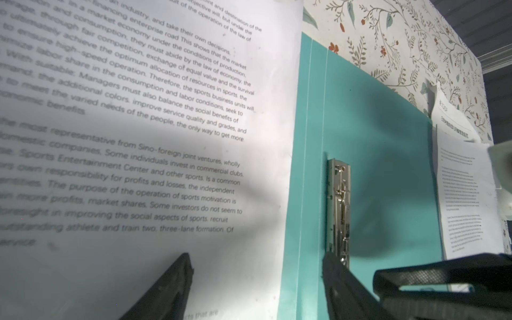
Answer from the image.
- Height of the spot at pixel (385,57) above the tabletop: 0 cm
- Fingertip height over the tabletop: 2 cm
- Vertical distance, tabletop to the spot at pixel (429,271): 5 cm
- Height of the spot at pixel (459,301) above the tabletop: 7 cm
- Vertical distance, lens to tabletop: 11 cm
